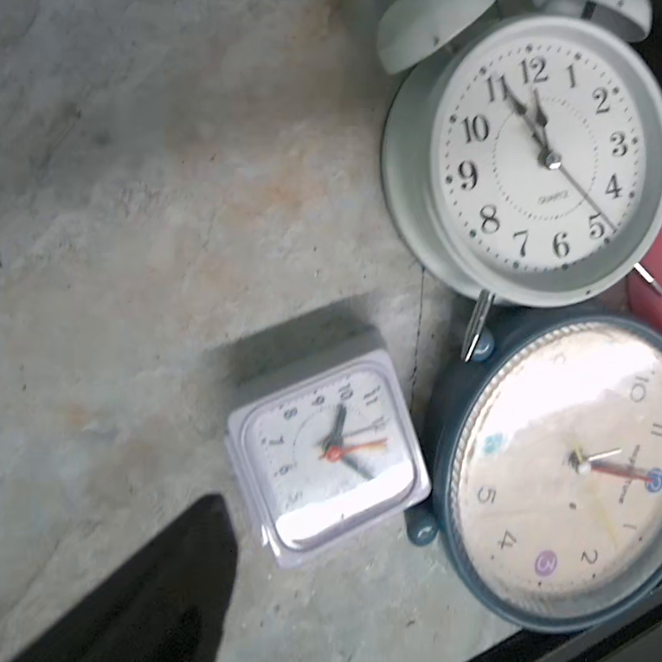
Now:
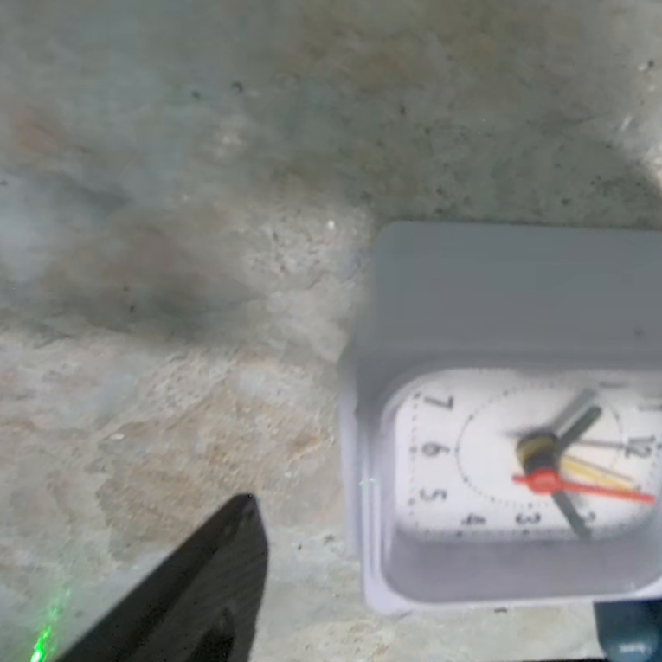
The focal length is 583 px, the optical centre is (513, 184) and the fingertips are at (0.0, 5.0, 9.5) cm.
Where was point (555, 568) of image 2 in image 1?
[367, 503]
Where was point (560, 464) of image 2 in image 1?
[342, 444]
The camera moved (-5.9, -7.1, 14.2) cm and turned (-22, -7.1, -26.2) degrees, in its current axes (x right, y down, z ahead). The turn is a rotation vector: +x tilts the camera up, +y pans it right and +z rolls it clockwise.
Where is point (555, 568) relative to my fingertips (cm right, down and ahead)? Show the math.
Same point in image 1: (367, 503)
Lens distortion: small
With the camera's turn undone = (367, 503) rotated by (22, 7.1, 26.2) degrees = (388, 187)
Parallax in y = 187 − 568 = -381 px
Pixels from centre = 187 − 184 = 3 px
Depth = (focal length × move down − pixels from centre × move ahead) ÷ parallax = (583 × (-7.1) − 3 × 14.2) ÷ (-381) = (-4139.3 − 42.6) ÷ (-381) = -4181.9 ÷ (-381) = 11.0 cm
Right of the camera ≈ 0.8 cm
Down from the camera ≈ 6.8 cm
Offset = (right, down, depth) − fingertips = (0.8, 6.8, 11.0) − (0.0, 5.0, 9.5) = (0.8, 1.8, 1.5) cm
Would the fingertips close on that exact spot? no
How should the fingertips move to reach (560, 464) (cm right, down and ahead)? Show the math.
Same point in image 1: (342, 444)
Lens distortion: small
With the camera's turn undone = (342, 444) rotated by (22, 7.1, 26.2) degrees = (386, 133)
Parallax in y = 133 − 464 = -331 px
Pixels from centre = 133 − 184 = -51 px
Depth = (focal length × move down − pixels from centre × move ahead) ÷ parallax = (583 × (-7.1) − (-51) × 14.2) ÷ (-331) = (-4139.3 − (-724.2)) ÷ (-331) = -3415.1 ÷ (-331) = 10.3 cm
Right of the camera ≈ 0.8 cm
Down from the camera ≈ 4.6 cm
Offset = (right, down, depth) − fingertips = (0.8, 4.6, 10.3) − (0.0, 5.0, 9.5) = (0.8, -0.4, 0.8) cm
Would the fingertips close on that exact spot? maybe
